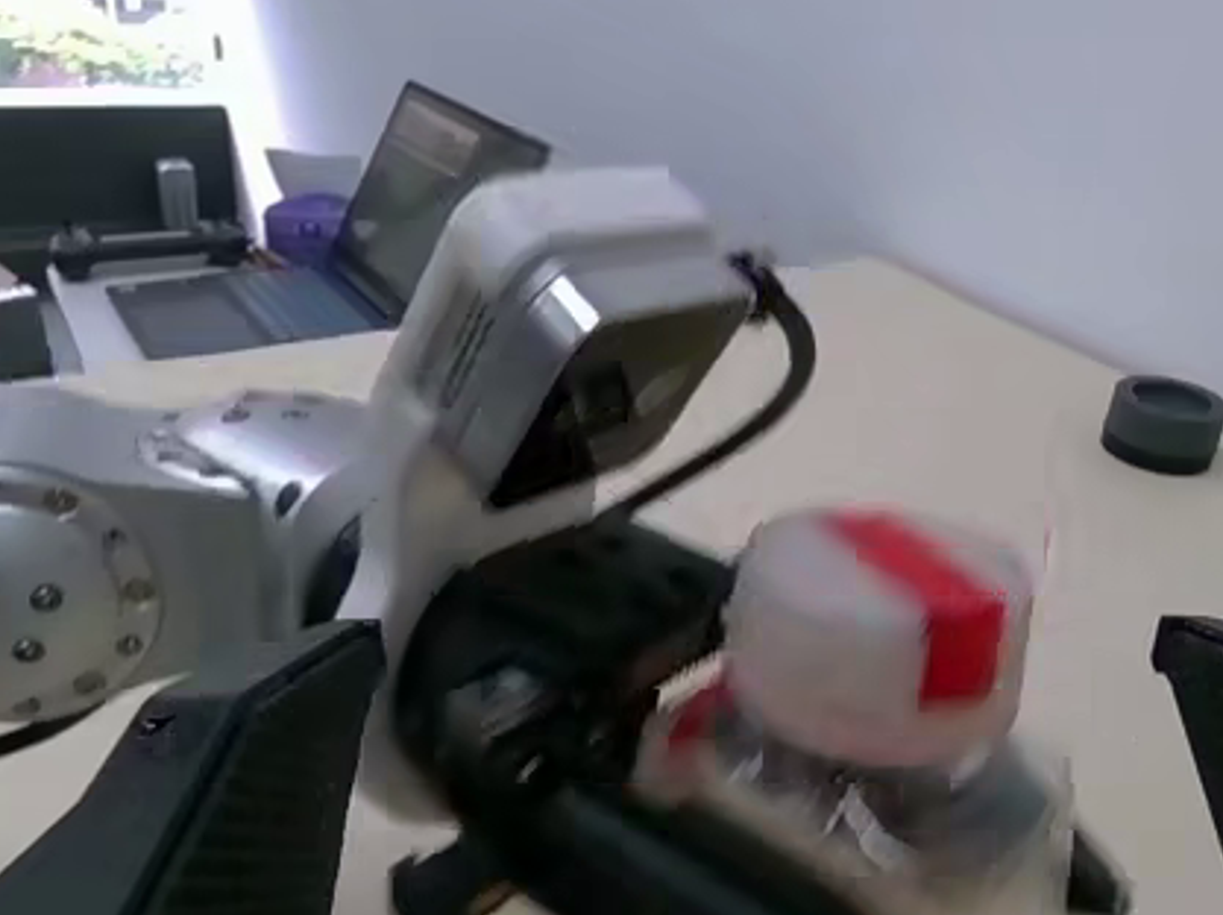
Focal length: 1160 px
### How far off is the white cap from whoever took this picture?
The image puts the white cap at a depth of 14.0 centimeters.

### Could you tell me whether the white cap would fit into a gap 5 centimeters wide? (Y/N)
Y

